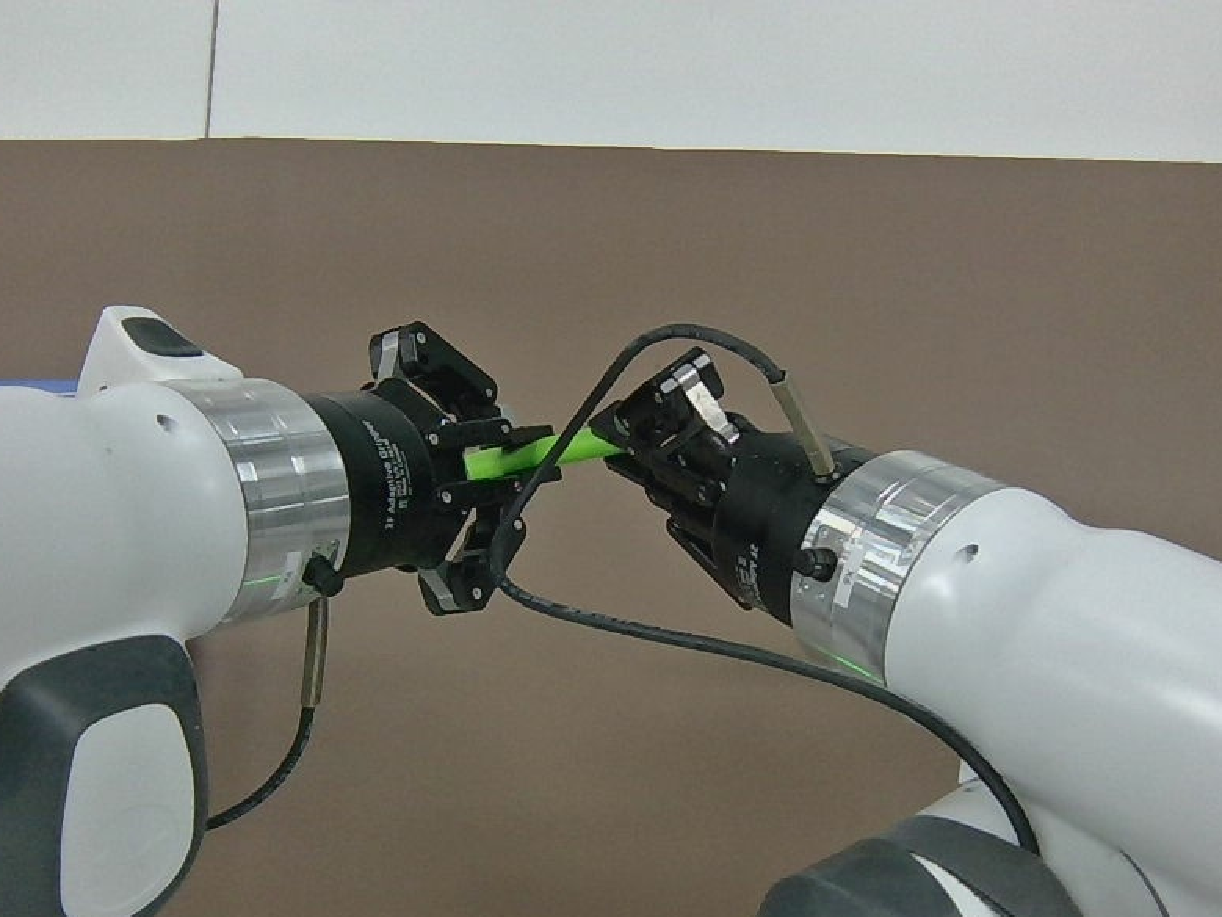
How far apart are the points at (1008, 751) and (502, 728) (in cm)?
59.1
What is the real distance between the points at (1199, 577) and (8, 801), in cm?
33.2
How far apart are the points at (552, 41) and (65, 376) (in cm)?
50.5
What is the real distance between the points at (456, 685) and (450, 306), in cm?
32.5
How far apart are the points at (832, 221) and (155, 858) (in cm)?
77.4
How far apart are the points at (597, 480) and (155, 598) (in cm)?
57.7
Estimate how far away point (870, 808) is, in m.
0.856
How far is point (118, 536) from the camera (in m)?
0.311
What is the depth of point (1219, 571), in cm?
29.8
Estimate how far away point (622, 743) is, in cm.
85.9
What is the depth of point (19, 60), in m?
0.939
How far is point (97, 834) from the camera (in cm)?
31.5
